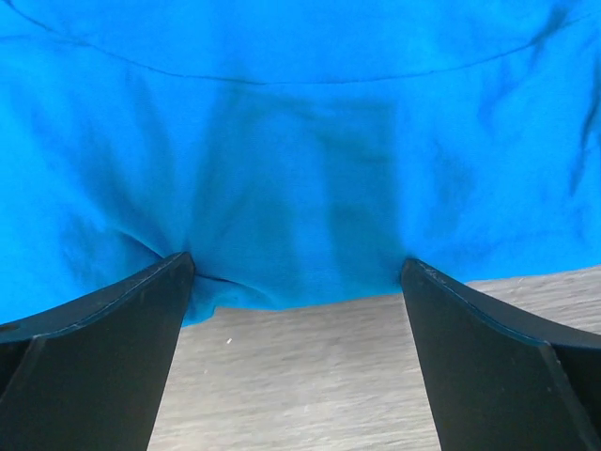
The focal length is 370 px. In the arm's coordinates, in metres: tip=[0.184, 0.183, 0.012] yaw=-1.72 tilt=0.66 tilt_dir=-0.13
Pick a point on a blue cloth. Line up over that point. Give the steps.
Blue cloth: at (305, 145)
Where the gripper would land: (295, 269)
Offset right in the picture: about 0.004 m
Offset up in the picture: about 0.049 m
Picture right, in the arm's axes = (cos(yaw), sin(yaw)) = (cos(-1.72), sin(-1.72)) = (-0.149, -0.989)
Picture up, in the arm's axes = (-sin(yaw), cos(yaw)) = (0.989, -0.149)
Move = offset right * picture right + offset up * picture up = 0.004 * (-0.149, -0.989) + 0.049 * (0.989, -0.149) = (0.048, -0.011) m
Goal = tip + move = (0.184, 0.183) + (0.048, -0.011) = (0.232, 0.172) m
Distance to move = sqrt(0.048^2 + (-0.011)^2) = 0.049 m
Already lined up (within 0.02 m)? 0.049 >= 0.02, so no
